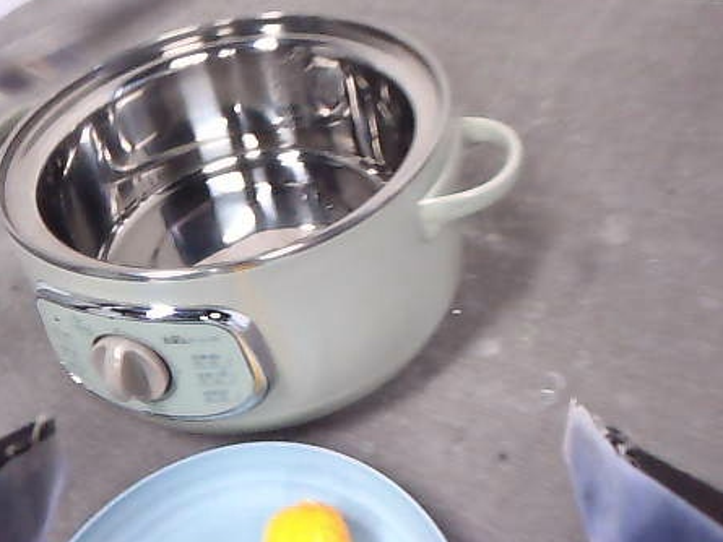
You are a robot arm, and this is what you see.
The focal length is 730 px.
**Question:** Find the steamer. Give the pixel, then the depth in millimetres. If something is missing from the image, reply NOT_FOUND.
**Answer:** <338, 317>, 337mm

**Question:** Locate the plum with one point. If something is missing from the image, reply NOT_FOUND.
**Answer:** NOT_FOUND

